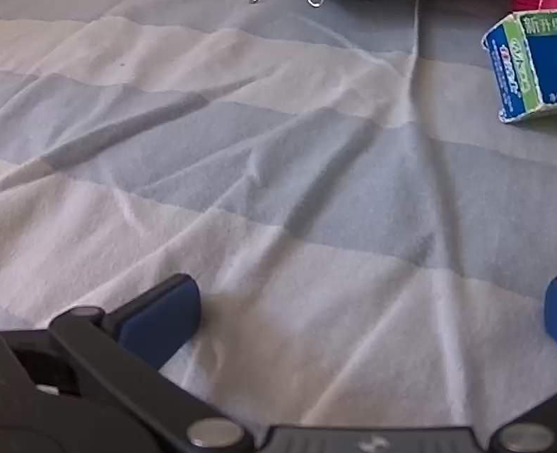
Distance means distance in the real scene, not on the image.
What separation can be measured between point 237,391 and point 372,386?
0.115 ft

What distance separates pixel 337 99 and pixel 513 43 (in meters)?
0.077

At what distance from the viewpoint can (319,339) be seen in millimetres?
143

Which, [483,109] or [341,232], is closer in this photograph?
[341,232]

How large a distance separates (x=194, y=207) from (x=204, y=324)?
0.048 m

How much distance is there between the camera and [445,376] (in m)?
0.131

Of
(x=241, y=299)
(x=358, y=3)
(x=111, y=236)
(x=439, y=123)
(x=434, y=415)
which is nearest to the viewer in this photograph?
(x=434, y=415)

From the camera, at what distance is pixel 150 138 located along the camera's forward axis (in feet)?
0.692

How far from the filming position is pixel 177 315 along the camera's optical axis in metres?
0.136

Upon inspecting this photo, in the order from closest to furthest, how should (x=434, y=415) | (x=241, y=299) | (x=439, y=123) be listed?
(x=434, y=415) → (x=241, y=299) → (x=439, y=123)

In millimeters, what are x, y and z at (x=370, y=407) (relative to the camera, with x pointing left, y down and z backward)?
(-22, 47, -128)

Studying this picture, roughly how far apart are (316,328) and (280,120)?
9.8 cm

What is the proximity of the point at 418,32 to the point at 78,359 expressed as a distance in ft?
0.770

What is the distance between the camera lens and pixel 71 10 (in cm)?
31.9

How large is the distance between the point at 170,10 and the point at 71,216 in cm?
16.8

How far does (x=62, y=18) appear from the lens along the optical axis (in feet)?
1.019

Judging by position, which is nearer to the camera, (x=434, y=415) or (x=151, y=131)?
(x=434, y=415)

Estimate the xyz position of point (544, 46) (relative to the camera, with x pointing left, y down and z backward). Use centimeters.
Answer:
(-9.9, -6.7, -17.1)

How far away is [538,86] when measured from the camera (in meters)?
0.171

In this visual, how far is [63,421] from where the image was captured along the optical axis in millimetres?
66

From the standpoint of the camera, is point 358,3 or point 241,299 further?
point 358,3

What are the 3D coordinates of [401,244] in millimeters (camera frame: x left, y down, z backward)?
(-38, 6, -162)

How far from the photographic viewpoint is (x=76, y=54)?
271mm
